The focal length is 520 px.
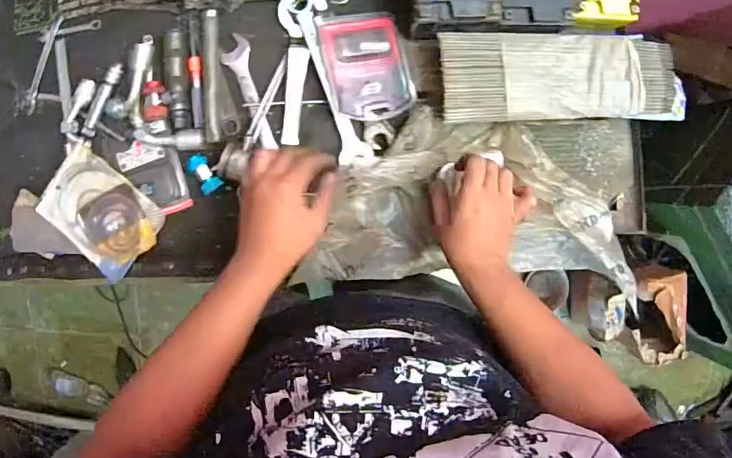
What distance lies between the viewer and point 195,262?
0.653 m

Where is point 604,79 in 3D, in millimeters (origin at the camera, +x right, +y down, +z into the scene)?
(323, -192, 613)

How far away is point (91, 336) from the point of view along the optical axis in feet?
4.641

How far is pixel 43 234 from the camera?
0.633 meters

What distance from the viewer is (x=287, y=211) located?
51.8 centimetres

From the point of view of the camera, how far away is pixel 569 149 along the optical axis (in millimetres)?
690

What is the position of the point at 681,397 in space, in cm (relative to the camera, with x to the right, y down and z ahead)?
(115.6, 62.1, 153.9)

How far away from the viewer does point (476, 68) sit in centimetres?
60.2

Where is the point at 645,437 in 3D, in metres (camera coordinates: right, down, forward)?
(0.237, 0.176, 0.359)

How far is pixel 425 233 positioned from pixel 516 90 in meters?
0.221

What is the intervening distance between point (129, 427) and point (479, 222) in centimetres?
40.7

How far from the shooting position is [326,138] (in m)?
0.665

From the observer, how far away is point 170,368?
433 millimetres

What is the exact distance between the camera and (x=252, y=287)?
0.497 m
